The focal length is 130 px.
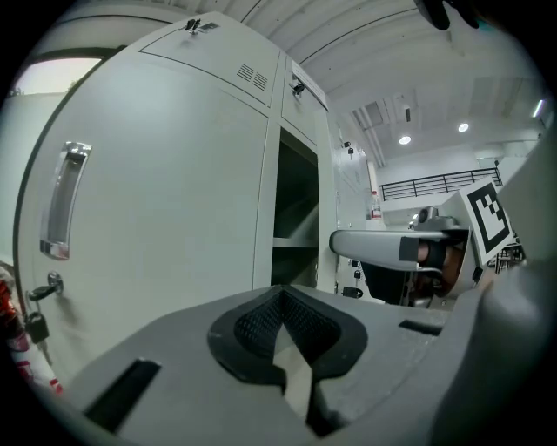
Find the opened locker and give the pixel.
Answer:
(296,217)

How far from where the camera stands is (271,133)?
0.671 ft

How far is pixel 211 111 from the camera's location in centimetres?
13.2

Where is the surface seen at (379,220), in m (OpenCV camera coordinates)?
(0.528, -0.005, 0.597)

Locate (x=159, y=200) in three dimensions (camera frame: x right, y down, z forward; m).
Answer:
(-0.114, -0.020, 0.098)

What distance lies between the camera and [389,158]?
478.8 cm

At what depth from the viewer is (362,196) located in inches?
23.48

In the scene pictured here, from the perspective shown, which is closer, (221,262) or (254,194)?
(221,262)

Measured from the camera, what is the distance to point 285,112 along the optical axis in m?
0.236

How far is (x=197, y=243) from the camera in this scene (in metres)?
0.121

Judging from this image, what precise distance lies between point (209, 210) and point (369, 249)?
0.160 meters

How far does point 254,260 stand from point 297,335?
0.341 ft

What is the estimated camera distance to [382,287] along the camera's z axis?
113mm

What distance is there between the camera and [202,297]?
0.384 ft

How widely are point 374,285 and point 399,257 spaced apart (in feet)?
0.187

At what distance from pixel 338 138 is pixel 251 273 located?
57.5 centimetres

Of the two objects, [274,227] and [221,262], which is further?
[274,227]

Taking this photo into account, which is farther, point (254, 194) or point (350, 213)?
point (350, 213)
